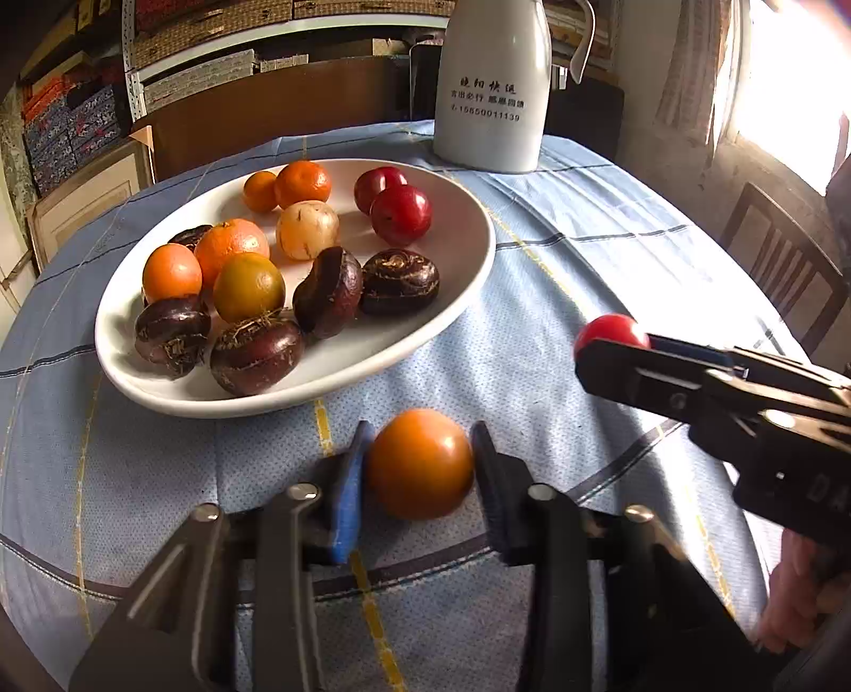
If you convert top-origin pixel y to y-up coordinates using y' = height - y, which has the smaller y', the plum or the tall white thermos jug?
the plum
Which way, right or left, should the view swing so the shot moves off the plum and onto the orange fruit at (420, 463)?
left
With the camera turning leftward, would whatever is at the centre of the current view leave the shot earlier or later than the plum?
later
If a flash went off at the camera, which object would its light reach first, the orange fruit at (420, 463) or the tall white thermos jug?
the orange fruit
